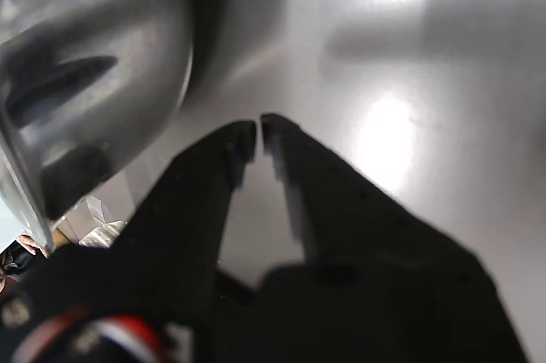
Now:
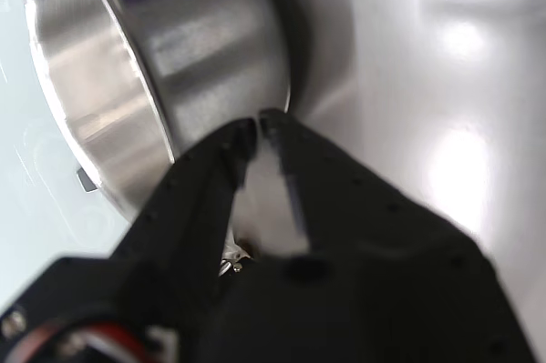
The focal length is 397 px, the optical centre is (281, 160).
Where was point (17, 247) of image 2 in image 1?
out of view
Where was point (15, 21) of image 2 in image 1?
out of view
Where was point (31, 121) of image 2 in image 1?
out of view
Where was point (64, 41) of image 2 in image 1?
out of view
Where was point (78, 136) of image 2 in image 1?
out of view
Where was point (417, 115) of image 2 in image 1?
[365, 96]
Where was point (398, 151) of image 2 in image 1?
[336, 140]
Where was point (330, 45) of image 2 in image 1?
out of view
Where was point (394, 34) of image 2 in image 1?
out of view
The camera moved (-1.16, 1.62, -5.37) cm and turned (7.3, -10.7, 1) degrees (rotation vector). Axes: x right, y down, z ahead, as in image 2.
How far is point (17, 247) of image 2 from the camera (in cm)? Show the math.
Same point in image 1: out of view, so can't triangulate
Estimated depth ≈ 46.8 cm
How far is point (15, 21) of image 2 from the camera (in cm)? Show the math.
Same point in image 1: out of view, so can't triangulate
Estimated depth ≈ 39.8 cm
